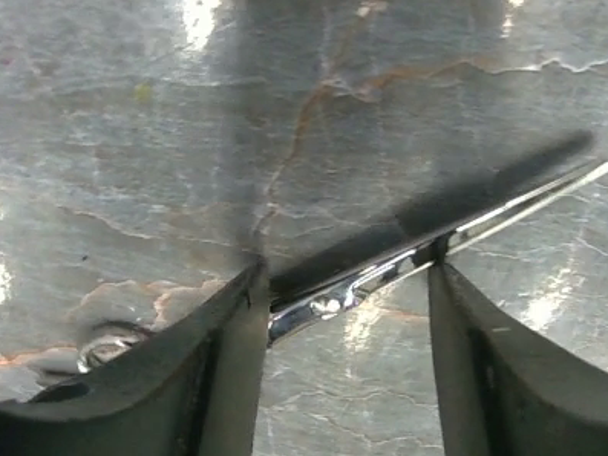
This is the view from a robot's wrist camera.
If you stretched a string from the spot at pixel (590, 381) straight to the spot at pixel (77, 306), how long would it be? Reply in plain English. The 3D distance between the spot at pixel (590, 381) and the spot at pixel (77, 306) comes to 136mm.
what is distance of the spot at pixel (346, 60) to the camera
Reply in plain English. The camera is separated from the spot at pixel (346, 60) by 113mm.
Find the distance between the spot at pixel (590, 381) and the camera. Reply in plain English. The range from the camera to the spot at pixel (590, 381) is 76mm.
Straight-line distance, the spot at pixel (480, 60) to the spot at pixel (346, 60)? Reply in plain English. Measured in 3D, the distance from the spot at pixel (480, 60) to the spot at pixel (346, 60) is 25mm.
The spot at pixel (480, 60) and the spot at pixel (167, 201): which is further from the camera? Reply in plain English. In this photo, of the spot at pixel (480, 60) and the spot at pixel (167, 201), the more distant one is the spot at pixel (167, 201).
